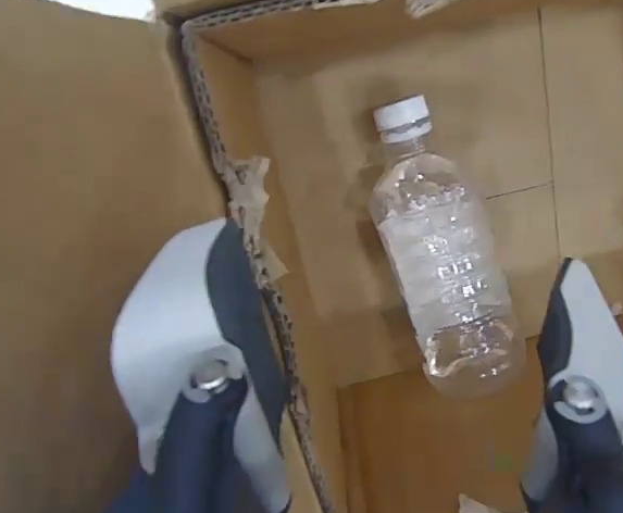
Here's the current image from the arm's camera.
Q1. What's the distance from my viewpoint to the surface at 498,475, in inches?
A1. About 9.5 inches from the camera.

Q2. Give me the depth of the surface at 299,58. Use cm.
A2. It's roughly 30.5 centimeters from the lens.

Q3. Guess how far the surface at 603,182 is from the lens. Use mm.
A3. Estimated at 325 millimeters.

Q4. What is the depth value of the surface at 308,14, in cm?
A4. Roughly 17.5 centimeters.

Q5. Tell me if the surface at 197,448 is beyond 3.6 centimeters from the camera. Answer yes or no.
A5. Yes

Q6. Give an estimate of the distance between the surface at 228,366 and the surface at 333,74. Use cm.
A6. Approximately 24.7 centimeters.

